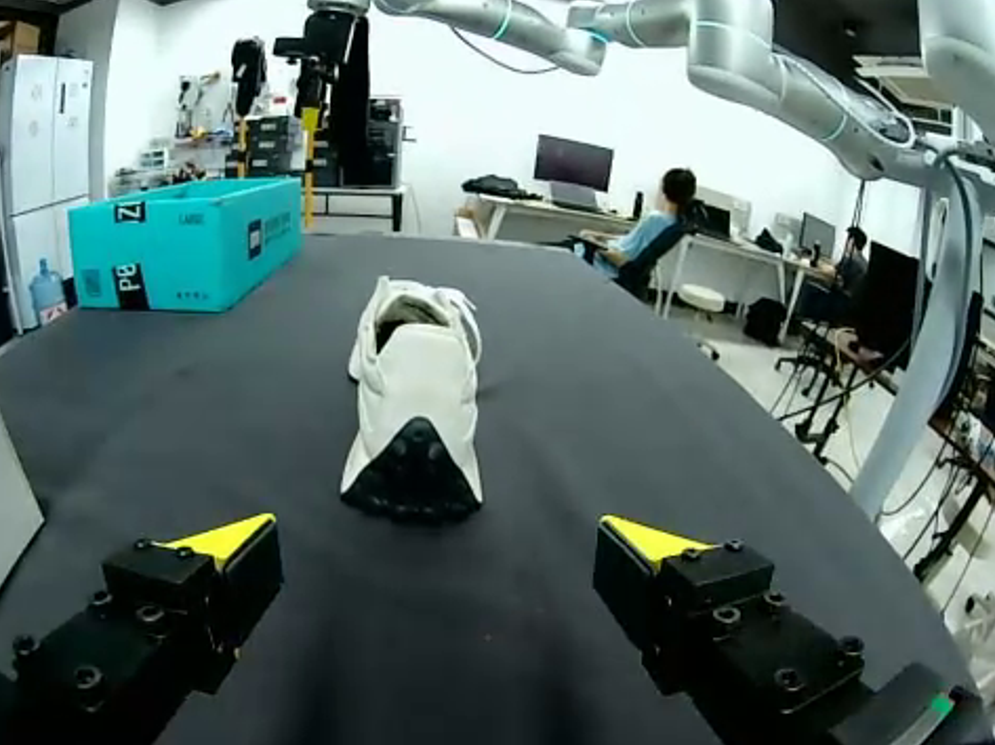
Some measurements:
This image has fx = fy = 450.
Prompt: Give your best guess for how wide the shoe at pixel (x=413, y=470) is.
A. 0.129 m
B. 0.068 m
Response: B. 0.068 m

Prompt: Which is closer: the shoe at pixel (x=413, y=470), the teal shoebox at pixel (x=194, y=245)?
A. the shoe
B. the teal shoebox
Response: A. the shoe

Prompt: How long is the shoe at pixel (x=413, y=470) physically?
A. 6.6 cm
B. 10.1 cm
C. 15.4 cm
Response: C. 15.4 cm

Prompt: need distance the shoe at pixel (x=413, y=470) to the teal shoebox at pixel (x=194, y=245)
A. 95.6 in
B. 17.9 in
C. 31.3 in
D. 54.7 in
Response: B. 17.9 in

